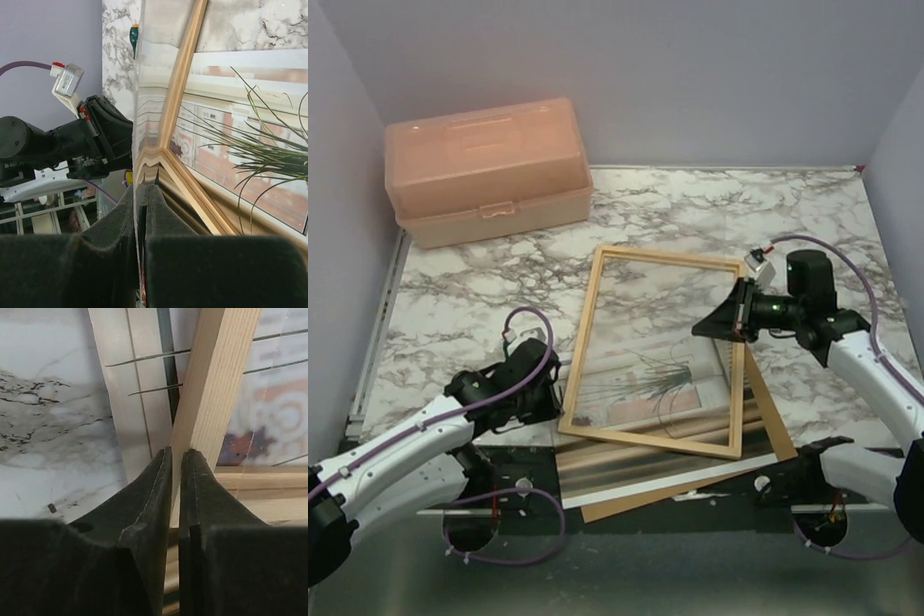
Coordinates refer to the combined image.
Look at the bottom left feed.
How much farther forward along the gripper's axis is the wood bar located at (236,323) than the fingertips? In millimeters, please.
29
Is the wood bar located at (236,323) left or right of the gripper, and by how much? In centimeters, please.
2.1 right
